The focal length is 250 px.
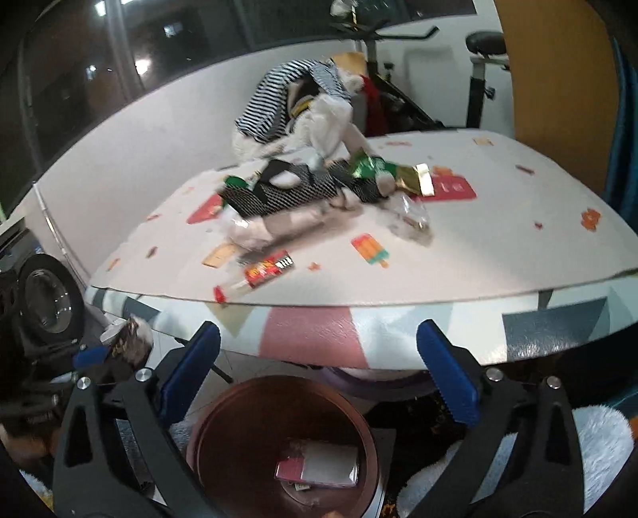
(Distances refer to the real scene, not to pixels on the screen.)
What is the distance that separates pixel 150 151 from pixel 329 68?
93.9 cm

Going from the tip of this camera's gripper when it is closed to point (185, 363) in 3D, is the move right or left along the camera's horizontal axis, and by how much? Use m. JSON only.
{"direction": "left", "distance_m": 0.052}

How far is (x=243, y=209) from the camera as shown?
0.237 meters

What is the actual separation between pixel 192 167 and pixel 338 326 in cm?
125.8

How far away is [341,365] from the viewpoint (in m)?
0.158

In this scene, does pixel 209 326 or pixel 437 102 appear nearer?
pixel 209 326

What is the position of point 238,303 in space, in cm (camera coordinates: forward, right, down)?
(22.1, -7.7, 4.6)

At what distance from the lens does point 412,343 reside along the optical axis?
0.150 metres

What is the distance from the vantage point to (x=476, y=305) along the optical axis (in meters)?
0.149

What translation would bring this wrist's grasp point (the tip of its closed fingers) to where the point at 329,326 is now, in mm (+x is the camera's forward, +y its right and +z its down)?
(49, 6, 17)

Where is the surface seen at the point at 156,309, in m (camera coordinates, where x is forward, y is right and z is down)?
(0.251, -0.202, 0.067)

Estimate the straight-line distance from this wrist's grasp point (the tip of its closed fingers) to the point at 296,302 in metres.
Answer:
0.076

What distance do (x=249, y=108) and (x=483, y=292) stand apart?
116.3 cm

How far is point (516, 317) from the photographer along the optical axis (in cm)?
12.9

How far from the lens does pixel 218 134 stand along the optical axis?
1097 millimetres

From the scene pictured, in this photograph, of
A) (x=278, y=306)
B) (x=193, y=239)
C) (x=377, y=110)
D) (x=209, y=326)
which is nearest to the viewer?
(x=209, y=326)

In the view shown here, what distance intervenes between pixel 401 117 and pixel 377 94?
9.31 inches

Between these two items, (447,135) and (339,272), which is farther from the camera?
(447,135)

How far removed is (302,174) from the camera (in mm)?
247

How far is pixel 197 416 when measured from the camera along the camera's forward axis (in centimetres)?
59.7

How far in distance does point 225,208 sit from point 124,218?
1176 millimetres

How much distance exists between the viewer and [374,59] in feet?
3.057

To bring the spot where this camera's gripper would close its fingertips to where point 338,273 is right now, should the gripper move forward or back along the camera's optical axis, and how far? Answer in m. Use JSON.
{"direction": "forward", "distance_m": 0.086}

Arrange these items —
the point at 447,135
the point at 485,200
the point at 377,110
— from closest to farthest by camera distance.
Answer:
the point at 485,200 → the point at 447,135 → the point at 377,110

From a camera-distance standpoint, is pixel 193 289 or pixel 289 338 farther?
pixel 193 289

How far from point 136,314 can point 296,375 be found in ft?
1.735

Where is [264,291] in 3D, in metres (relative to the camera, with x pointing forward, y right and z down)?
(0.222, -0.051, 0.034)
